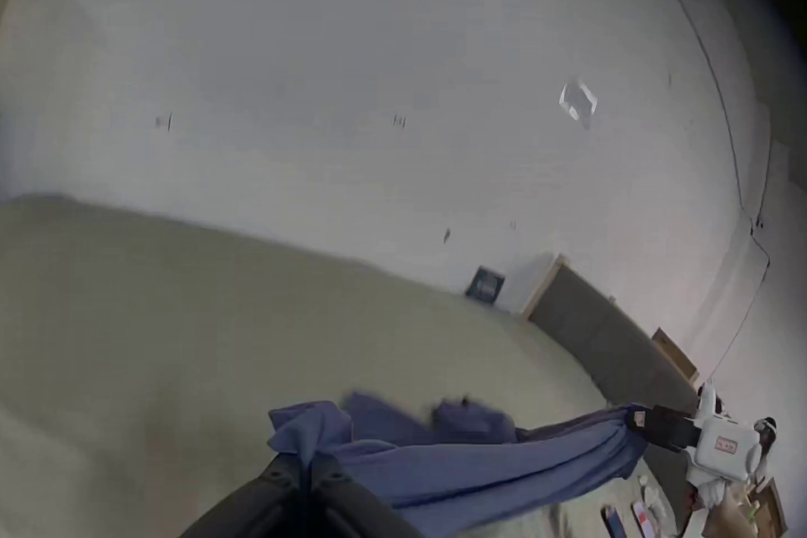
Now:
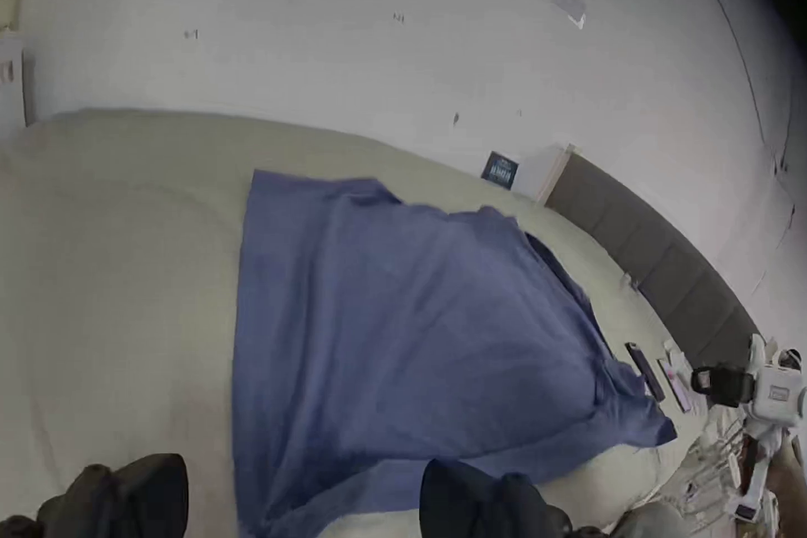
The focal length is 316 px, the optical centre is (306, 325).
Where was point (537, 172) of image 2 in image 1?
[524, 285]
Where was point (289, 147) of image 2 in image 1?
[260, 301]
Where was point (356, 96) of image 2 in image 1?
[342, 209]
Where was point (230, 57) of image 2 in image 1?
[204, 152]
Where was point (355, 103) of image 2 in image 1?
[340, 217]
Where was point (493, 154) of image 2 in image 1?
[481, 269]
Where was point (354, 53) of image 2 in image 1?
[345, 159]
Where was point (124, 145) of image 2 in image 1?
[60, 292]
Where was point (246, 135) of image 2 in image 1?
[211, 272]
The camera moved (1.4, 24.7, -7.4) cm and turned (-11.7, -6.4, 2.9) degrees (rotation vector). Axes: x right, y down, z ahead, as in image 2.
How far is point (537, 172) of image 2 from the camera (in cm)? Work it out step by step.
Match in image 1: (524, 285)
Lens distortion: too large to triangulate
Depth: about 110.8 cm
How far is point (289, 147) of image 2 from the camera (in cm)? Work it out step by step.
Match in image 1: (260, 301)
Lens distortion: too large to triangulate
Depth: about 66.0 cm
